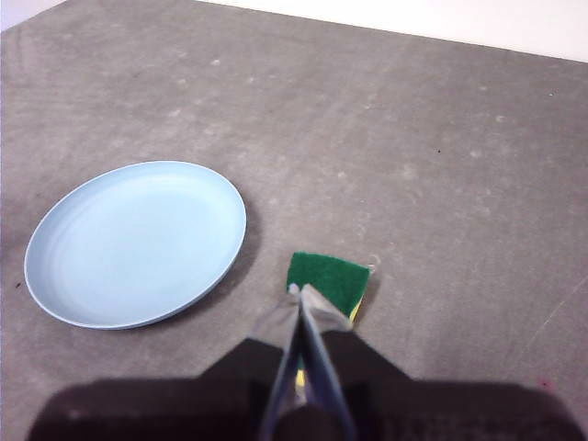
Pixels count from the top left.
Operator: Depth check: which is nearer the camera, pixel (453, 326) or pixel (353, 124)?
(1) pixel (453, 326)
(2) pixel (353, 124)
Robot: 1
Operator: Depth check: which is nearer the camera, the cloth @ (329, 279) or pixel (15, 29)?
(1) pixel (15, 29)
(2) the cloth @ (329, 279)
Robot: 2
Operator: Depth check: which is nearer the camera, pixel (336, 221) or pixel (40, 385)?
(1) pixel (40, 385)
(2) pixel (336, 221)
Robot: 1
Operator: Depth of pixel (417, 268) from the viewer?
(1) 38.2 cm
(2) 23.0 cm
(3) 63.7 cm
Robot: 1
